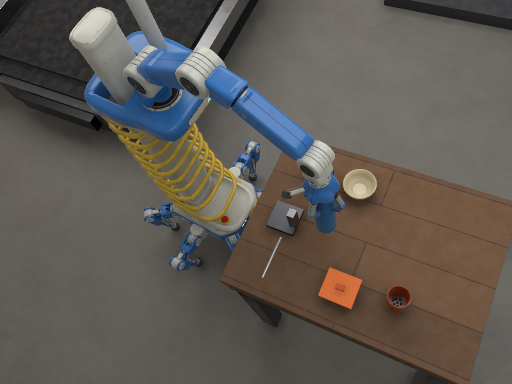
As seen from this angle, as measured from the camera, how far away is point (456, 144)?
2.528m

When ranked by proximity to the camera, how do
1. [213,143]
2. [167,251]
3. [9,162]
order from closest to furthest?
[167,251], [213,143], [9,162]

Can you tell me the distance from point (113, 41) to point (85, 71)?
1532 millimetres

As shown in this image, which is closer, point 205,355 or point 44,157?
point 205,355

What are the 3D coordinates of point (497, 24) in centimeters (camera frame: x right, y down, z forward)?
(136.9, -94.9, 277.3)

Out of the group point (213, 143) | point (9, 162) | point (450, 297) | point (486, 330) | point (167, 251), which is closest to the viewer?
point (450, 297)

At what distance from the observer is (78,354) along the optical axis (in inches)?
94.81

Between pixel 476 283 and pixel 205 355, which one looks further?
pixel 205 355

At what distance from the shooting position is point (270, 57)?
2992 millimetres

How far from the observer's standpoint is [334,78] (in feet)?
9.322

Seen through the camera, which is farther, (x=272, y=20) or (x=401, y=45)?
(x=272, y=20)

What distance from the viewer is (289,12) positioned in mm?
3122

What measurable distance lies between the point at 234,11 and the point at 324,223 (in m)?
1.730

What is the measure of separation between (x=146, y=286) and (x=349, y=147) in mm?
1291

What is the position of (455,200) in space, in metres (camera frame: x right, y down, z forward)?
(0.651, 0.028, 1.596)

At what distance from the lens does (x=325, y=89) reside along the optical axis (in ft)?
9.251

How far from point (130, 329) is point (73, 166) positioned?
3.508 feet

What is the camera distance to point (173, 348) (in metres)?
2.338

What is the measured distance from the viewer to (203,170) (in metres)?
2.220

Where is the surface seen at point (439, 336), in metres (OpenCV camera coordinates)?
(0.536, 0.422, 1.430)

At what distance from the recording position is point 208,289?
7.979 ft

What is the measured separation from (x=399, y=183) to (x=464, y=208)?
0.716 ft

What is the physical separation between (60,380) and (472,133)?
240.7 cm
